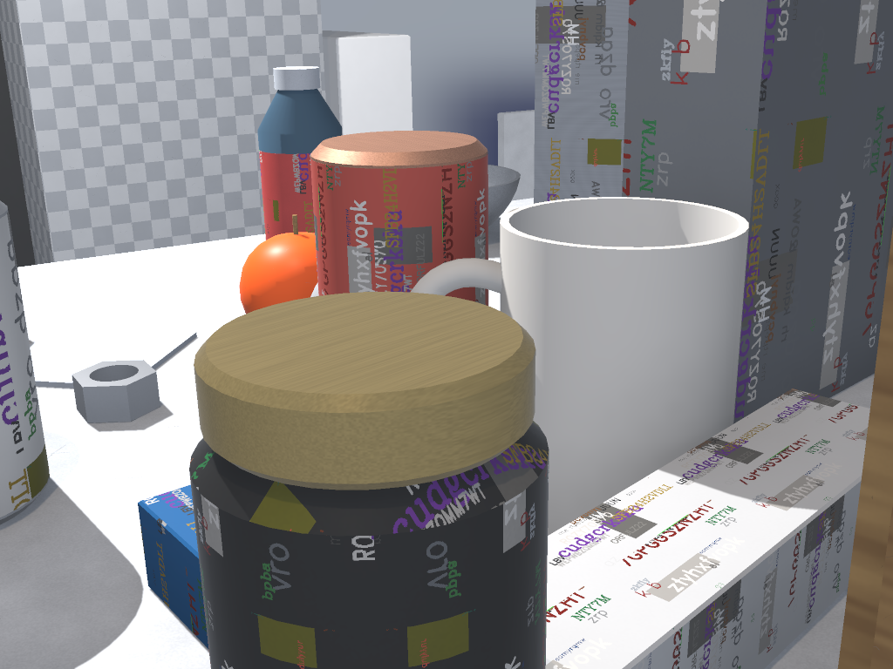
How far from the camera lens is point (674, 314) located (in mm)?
309

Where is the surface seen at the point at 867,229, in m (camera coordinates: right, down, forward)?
(0.181, -0.045, 0.438)

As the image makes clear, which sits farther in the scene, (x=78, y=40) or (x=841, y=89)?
(x=78, y=40)

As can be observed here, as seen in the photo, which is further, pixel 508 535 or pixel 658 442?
pixel 658 442

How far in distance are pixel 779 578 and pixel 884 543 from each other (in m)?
0.069

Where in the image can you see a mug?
(618, 332)

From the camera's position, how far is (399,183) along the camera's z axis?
35.0 centimetres

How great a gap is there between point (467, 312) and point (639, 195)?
0.243m

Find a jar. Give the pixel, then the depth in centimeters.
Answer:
(371, 487), 14.6 centimeters

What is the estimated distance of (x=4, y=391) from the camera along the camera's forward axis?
1.134ft

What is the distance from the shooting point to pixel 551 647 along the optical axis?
0.223m

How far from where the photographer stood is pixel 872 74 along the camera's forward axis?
1.345 feet

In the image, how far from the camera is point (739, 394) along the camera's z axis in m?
0.394

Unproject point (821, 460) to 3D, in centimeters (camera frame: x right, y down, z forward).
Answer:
(11.4, 3.8, 30.8)

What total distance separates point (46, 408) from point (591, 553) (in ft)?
0.966

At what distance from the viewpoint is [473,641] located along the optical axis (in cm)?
15.6

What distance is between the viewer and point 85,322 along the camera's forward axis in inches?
22.71

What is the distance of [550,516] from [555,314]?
71 millimetres

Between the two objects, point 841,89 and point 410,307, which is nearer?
point 410,307
